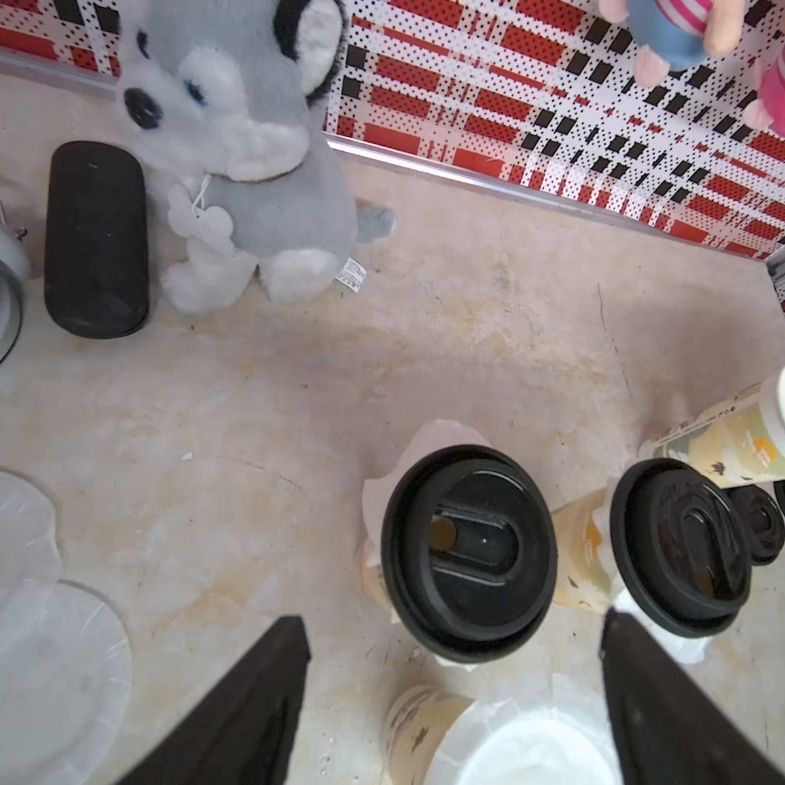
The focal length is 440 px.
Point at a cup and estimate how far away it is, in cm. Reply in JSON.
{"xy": [784, 432], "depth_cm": 33.1}
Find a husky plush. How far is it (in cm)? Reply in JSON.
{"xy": [230, 67], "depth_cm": 22.9}
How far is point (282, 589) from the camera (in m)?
0.32
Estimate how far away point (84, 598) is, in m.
0.28
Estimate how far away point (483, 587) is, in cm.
18.9
